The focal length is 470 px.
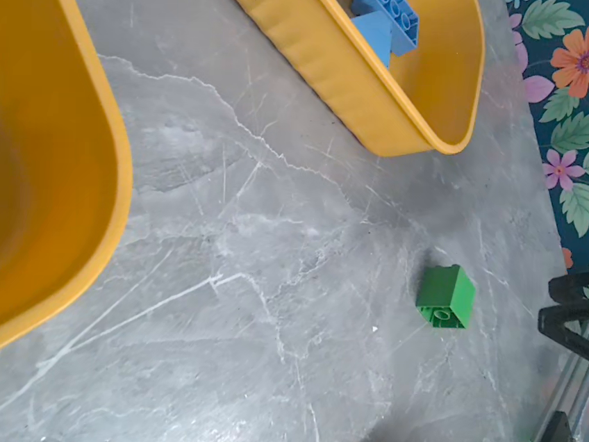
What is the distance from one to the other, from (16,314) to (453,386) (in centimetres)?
38.4

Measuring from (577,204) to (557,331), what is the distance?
1.593ft

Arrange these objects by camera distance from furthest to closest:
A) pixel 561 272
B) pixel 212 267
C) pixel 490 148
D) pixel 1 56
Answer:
pixel 561 272 > pixel 490 148 > pixel 212 267 > pixel 1 56

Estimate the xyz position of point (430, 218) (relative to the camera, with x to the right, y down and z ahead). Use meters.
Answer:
(0.125, -0.001, 0.430)

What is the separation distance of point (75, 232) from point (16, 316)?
0.129 feet

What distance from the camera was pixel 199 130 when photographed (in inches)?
10.42

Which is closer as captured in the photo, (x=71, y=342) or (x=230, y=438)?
(x=71, y=342)

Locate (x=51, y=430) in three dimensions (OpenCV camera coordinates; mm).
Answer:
(-102, 82, 194)

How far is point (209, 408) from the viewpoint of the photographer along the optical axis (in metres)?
0.247

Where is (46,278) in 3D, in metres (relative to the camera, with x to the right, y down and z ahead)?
(-0.082, 0.018, 0.154)

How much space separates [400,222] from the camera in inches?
15.53

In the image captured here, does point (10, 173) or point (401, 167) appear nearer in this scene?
point (10, 173)

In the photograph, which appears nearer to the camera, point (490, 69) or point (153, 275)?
point (153, 275)

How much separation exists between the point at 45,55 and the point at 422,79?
0.325 meters

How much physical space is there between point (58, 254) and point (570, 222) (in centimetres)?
74.3

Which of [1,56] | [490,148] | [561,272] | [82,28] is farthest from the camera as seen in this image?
[561,272]

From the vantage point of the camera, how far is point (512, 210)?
56.7 cm

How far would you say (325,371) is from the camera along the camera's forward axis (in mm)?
310

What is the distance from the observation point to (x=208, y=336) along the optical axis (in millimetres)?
252

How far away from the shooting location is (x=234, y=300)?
0.873 ft

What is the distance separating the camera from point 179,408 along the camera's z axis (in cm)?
23.5

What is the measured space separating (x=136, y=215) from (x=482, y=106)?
17.46 inches

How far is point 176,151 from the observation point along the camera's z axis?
0.252 meters
